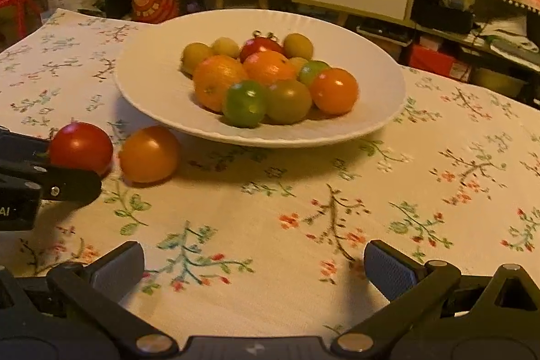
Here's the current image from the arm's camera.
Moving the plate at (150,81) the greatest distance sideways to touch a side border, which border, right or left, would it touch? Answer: right
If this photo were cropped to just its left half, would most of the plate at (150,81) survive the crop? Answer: yes
